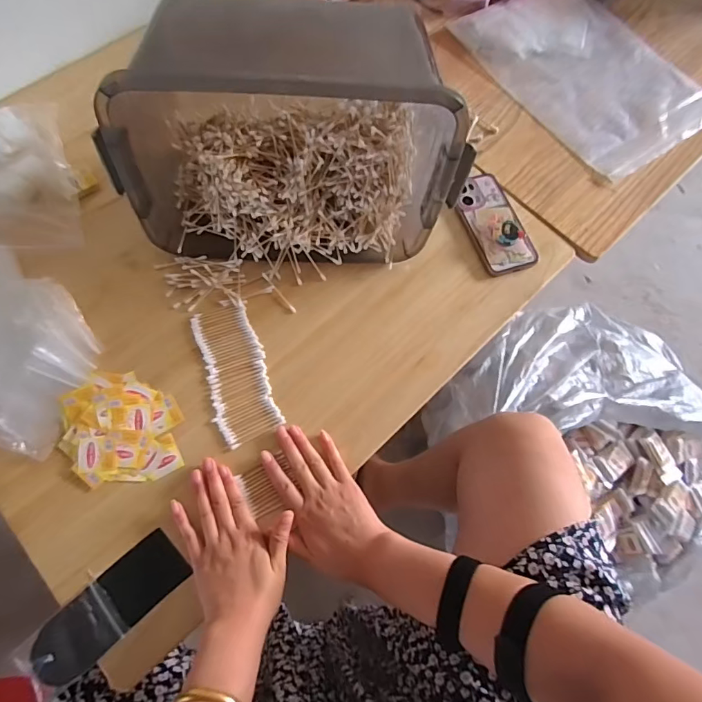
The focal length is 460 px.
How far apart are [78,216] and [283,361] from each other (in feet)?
1.136

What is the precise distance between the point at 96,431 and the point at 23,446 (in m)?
0.078

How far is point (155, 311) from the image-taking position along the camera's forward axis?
1.895ft

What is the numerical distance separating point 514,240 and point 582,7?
56.6 centimetres

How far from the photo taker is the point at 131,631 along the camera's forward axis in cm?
45.9

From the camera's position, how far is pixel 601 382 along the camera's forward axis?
3.293 feet

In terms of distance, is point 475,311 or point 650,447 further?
point 650,447

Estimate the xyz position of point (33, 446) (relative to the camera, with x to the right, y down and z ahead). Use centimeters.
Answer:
(-36.2, 10.8, 49.6)

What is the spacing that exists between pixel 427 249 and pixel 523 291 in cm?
14.1

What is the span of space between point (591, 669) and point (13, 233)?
738mm

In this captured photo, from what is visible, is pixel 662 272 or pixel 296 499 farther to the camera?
pixel 662 272

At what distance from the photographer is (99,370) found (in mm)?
535

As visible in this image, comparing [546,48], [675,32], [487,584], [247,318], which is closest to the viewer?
[487,584]

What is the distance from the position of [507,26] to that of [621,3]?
318 mm

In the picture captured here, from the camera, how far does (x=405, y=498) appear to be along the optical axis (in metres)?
0.800

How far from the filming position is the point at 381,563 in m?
0.443

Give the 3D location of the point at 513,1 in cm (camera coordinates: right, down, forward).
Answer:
(29.1, -63.7, 84.1)

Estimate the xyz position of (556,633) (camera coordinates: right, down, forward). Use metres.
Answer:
(0.139, 0.193, 0.327)

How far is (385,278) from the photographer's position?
627mm

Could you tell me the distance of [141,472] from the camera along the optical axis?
512 mm

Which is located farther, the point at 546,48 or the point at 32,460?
the point at 546,48

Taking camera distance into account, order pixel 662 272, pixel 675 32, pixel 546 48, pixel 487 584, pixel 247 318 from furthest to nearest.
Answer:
pixel 662 272, pixel 675 32, pixel 546 48, pixel 247 318, pixel 487 584

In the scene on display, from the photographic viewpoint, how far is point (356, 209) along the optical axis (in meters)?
0.611
